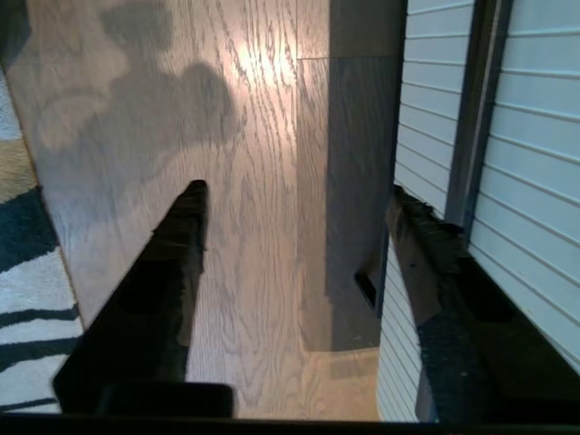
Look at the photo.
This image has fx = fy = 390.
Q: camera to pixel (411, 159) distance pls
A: Roughly 40.4cm.
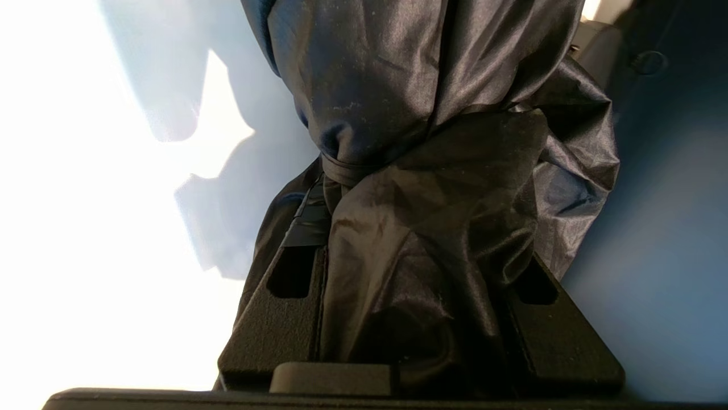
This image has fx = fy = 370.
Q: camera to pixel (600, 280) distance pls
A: Roughly 42.9cm.
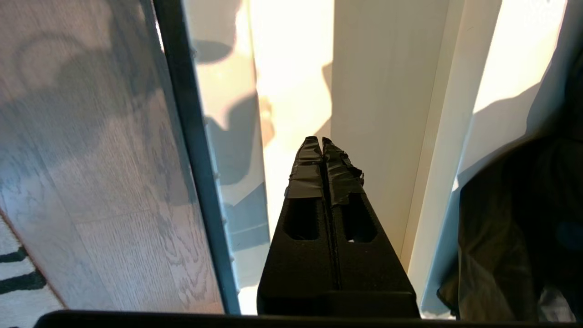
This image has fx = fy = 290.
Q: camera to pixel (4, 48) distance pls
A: Roughly 38.5cm.
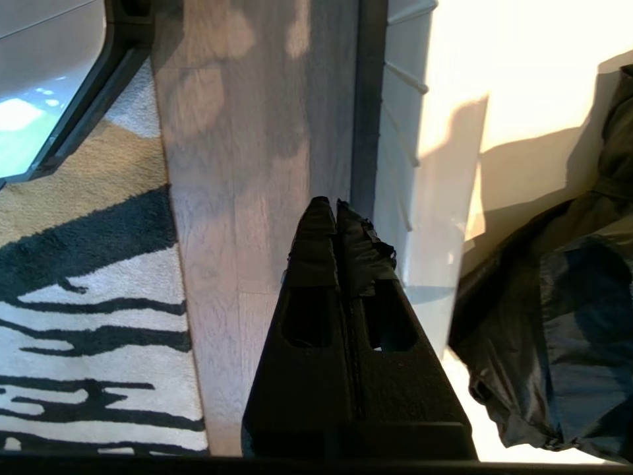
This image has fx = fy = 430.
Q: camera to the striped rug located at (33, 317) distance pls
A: Roughly 66.8cm.
